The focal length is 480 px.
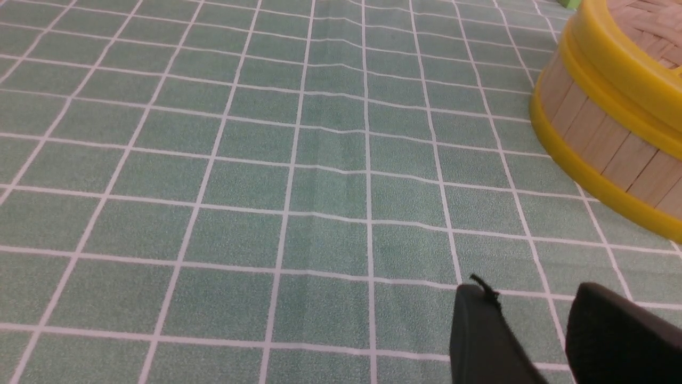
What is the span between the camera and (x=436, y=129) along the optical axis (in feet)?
1.280

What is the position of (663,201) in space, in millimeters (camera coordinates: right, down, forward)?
(212, 3, 320)

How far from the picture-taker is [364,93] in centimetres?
41.3

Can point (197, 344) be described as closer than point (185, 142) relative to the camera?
Yes

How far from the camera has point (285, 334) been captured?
0.794ft

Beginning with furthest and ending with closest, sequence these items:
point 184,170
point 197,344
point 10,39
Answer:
point 10,39 → point 184,170 → point 197,344

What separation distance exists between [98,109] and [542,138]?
0.340 m

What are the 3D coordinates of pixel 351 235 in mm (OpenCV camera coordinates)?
(5, 23, 294)

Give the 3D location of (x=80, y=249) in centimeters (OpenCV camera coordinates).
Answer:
(-14.1, 2.8, 26.0)

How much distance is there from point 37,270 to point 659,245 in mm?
384

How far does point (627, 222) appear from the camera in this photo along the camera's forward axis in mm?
344

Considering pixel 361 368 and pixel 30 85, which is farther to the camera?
pixel 30 85

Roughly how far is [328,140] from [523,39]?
317mm

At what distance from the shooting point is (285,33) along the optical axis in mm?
467

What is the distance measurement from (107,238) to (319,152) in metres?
0.149

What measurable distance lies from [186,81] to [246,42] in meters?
0.085

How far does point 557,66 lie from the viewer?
38.1cm

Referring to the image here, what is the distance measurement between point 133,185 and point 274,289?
115mm

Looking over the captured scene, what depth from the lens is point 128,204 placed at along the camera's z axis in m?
0.287

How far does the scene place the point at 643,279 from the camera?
306 millimetres

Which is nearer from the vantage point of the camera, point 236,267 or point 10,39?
point 236,267

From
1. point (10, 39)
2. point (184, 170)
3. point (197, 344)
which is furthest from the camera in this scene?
point (10, 39)

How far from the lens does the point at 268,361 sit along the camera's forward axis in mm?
231
